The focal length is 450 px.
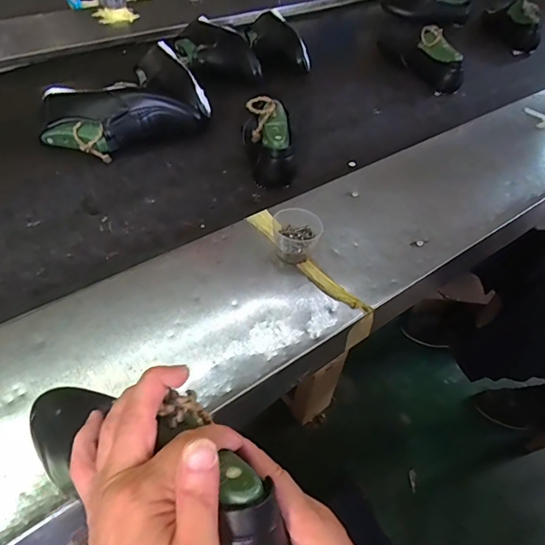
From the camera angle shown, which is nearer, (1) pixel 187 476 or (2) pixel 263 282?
(1) pixel 187 476

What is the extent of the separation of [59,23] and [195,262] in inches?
39.64

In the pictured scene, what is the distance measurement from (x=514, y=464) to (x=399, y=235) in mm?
881

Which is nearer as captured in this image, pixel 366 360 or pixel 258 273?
pixel 258 273

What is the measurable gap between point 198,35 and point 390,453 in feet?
3.672

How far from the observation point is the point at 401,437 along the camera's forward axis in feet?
3.942

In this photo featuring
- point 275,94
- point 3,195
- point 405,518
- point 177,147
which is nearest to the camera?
point 3,195

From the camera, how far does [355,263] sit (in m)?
0.611

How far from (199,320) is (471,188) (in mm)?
510

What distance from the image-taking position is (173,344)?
502 millimetres

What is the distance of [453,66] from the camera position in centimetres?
103.7

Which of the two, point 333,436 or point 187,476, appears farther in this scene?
point 333,436

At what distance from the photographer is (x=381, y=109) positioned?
0.969 m

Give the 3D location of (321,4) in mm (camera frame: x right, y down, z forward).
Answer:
(152, -824, 1392)

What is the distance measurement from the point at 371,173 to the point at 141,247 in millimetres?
386

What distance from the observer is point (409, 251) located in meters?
0.639

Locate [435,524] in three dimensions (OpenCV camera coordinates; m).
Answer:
(0.382, 0.592, 1.065)

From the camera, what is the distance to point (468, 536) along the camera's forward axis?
105.0cm

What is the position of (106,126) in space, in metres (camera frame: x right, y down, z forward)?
(-0.280, -0.246, 0.763)

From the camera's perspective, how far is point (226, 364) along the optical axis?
1.610 ft

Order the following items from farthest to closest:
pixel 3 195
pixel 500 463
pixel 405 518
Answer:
pixel 500 463 > pixel 405 518 > pixel 3 195

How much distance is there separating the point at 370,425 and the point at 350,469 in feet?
0.429

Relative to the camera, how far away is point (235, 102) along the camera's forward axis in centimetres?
93.4
